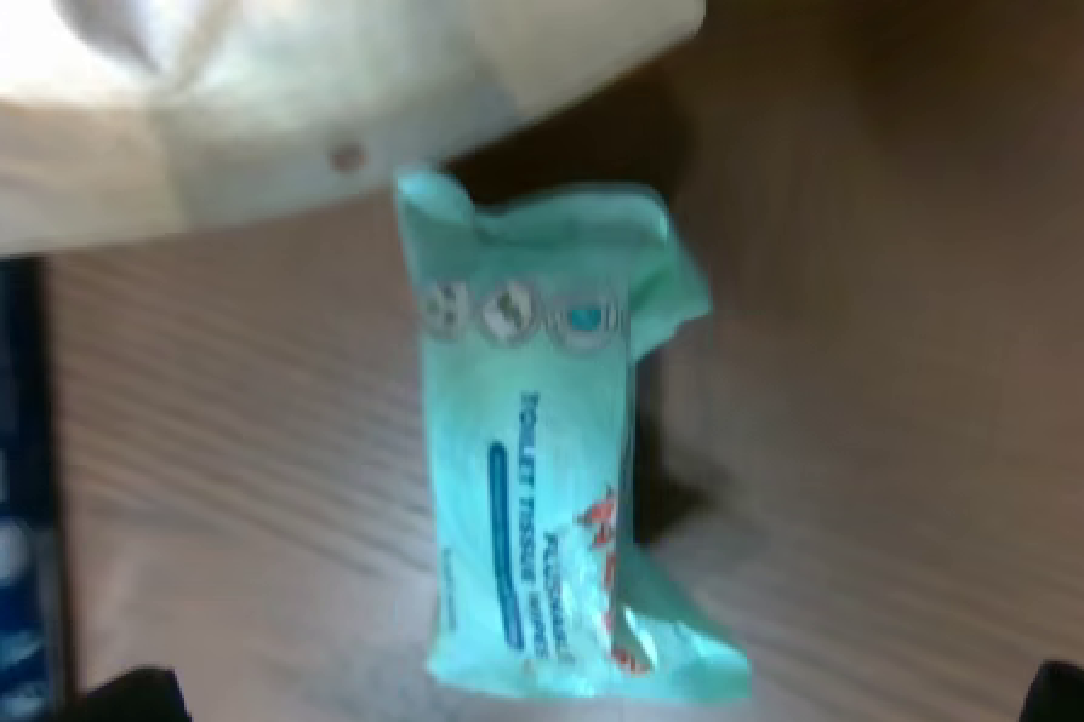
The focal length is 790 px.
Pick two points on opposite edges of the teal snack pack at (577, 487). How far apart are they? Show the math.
Real span ~ 11.0 cm
Endpoints: (557, 194), (592, 697)
Apparent span = sqrt((592 - 557)**2 + (697 - 194)**2) = 504 px
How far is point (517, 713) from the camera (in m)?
0.227
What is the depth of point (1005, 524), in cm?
20.4
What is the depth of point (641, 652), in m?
0.169
